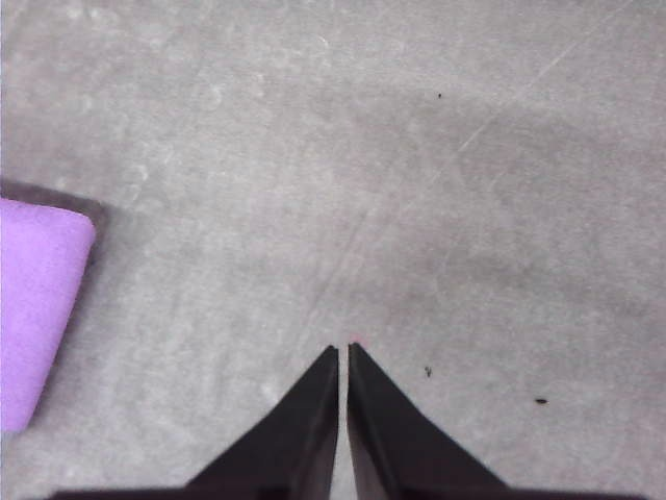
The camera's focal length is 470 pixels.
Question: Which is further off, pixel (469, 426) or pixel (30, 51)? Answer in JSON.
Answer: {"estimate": "pixel (30, 51)"}

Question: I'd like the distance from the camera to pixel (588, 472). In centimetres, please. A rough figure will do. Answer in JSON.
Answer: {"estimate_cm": 21}

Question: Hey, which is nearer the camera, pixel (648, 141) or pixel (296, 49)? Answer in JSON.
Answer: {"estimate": "pixel (648, 141)"}

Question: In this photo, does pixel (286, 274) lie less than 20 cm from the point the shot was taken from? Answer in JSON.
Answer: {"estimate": false}

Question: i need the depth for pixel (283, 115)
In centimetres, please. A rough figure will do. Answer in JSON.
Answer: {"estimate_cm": 28}

